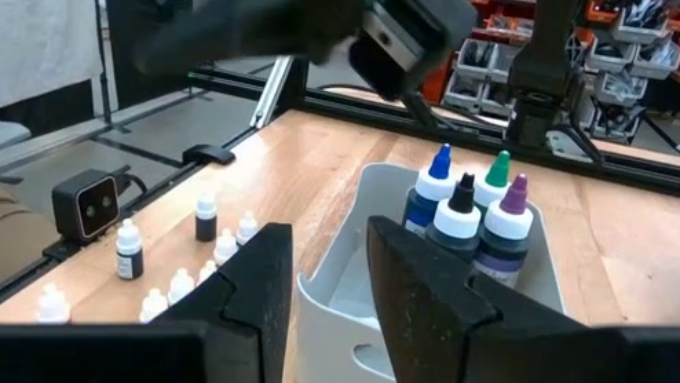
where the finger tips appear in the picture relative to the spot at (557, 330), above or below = above
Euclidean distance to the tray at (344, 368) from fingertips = 147 millimetres
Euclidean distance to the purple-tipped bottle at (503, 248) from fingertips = 223 millimetres
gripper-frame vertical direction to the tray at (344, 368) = down
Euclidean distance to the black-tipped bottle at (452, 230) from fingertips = 201 millimetres
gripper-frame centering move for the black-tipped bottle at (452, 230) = right by 94 millimetres, down by 89 millimetres
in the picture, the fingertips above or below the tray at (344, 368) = above
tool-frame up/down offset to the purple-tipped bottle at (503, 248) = down by 101 millimetres
